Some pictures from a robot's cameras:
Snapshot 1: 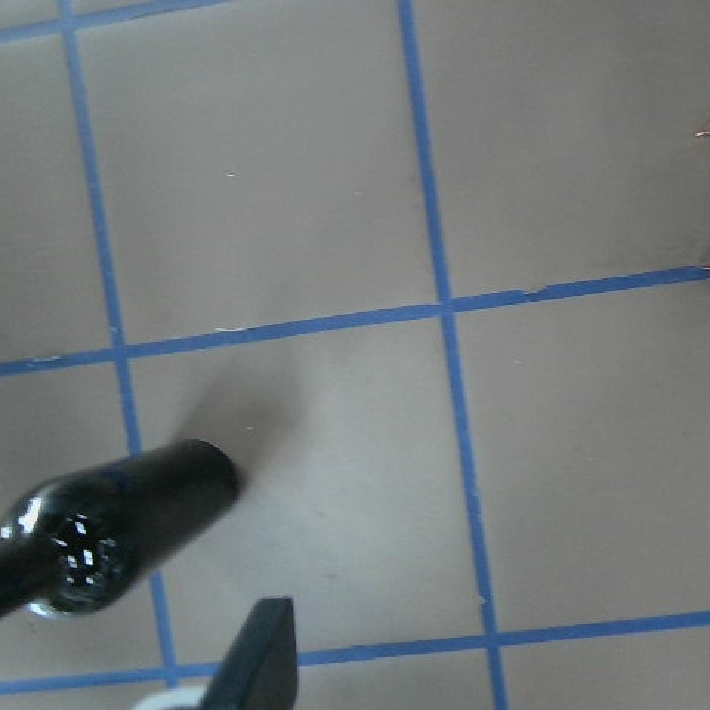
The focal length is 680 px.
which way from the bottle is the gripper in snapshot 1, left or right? Right.
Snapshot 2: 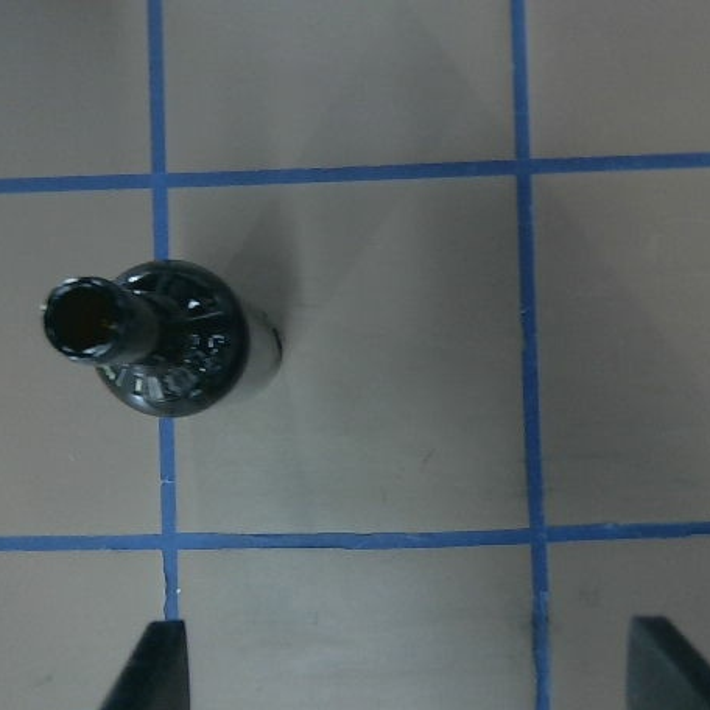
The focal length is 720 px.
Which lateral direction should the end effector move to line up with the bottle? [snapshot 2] Left.
